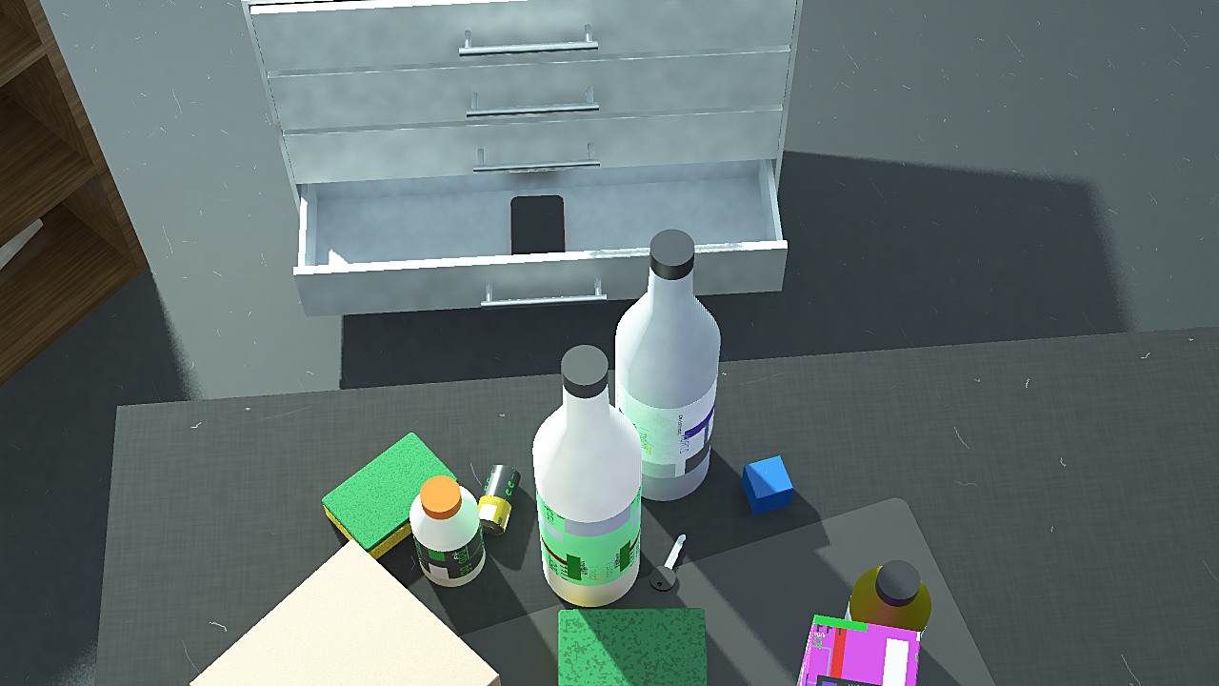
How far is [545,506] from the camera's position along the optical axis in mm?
1205

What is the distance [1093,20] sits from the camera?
104.53 inches

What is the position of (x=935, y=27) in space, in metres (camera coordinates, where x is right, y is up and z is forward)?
(0.508, 0.492, 2.649)

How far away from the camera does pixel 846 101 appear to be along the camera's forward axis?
2.571 m

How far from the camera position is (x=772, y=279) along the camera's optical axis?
7.298ft

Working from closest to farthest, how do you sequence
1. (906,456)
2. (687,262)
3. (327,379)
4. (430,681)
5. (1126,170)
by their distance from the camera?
(687,262), (430,681), (906,456), (327,379), (1126,170)

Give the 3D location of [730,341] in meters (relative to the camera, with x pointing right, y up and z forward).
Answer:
(0.168, 0.002, 2.347)

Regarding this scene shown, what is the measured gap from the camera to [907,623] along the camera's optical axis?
1204mm

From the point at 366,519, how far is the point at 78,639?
0.948 m

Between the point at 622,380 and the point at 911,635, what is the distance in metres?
0.288

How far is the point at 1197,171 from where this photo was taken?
249.8cm

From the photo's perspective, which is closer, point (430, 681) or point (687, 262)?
point (687, 262)

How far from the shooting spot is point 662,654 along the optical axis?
1262 mm

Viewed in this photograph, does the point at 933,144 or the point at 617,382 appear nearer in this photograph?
the point at 617,382

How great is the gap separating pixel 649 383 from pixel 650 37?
0.887m

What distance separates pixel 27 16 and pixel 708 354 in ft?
3.717

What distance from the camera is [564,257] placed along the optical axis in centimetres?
215.7
